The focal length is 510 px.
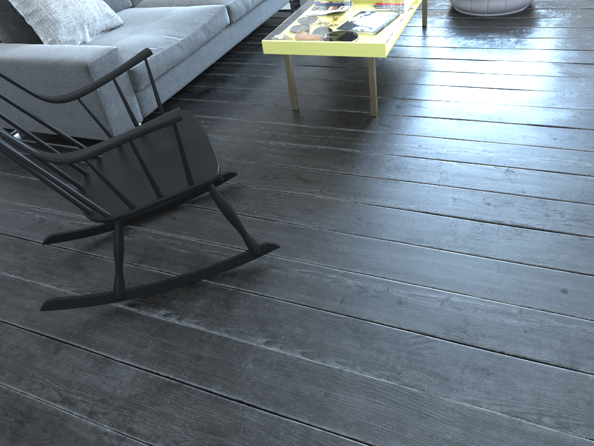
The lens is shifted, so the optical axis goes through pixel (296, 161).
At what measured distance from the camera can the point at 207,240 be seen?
6.18 feet

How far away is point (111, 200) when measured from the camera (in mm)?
1584

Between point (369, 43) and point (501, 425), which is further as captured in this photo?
point (369, 43)

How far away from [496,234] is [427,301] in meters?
0.39

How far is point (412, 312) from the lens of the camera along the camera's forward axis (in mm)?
1498

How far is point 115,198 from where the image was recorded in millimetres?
1585

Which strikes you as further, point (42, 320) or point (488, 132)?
point (488, 132)

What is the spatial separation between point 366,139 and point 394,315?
3.27ft

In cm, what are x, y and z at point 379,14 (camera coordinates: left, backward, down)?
(-156, -969, -280)

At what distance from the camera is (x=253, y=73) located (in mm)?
3139

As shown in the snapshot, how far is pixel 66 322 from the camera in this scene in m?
1.64

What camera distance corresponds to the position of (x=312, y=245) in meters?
1.79

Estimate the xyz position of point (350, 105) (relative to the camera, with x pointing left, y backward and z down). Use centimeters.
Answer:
(-27, -262, -29)

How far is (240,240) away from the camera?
73.3 inches

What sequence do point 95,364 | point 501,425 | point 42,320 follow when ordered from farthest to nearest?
1. point 42,320
2. point 95,364
3. point 501,425

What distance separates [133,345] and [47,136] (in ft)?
5.45

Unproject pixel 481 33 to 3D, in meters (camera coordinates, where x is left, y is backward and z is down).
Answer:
(-1.15, -3.19, -0.80)

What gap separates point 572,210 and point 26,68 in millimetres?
2390

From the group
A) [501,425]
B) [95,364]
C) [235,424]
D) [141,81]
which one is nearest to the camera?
[501,425]

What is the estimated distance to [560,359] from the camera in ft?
4.31

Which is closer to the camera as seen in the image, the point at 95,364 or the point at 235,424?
the point at 235,424

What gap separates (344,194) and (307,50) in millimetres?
748

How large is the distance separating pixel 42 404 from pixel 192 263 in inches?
23.6
